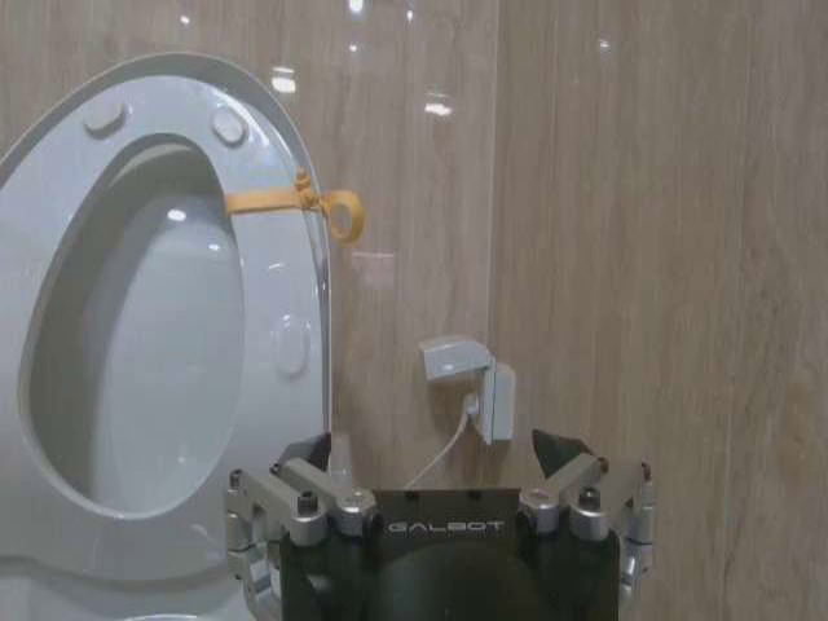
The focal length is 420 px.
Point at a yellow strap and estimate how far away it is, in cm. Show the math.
Location: (300, 197)
Edge pixels: (255, 190), (364, 217)
Apparent size = √((364 − 255)² + (217 − 190)²) = 112 px
Physical size ≈ 12.1 cm
Distance = focal length × physical size ÷ apparent size = 420 × 12.1 ÷ 112 = 45.4 cm
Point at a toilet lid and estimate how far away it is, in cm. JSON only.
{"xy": [208, 378], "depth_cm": 48.4}
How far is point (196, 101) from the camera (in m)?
0.479
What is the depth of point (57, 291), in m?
0.417
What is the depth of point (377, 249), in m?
0.804
